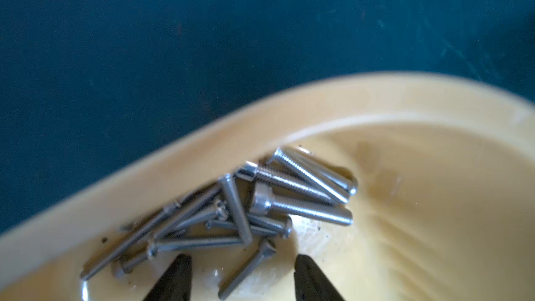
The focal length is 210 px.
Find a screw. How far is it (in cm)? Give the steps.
Position in the image: (266, 250)
Edge pixels: (222, 300), (272, 241)
Size in the image = √((272 - 222)² + (300 - 241)²) = 77 px
Actual size ≈ 3.7 cm
Depth = focal length × actual size / size in the image = 210 × 3.7 / 77 = 10.1 cm
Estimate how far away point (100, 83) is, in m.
0.079
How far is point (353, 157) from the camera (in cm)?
8.6
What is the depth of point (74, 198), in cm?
8.7
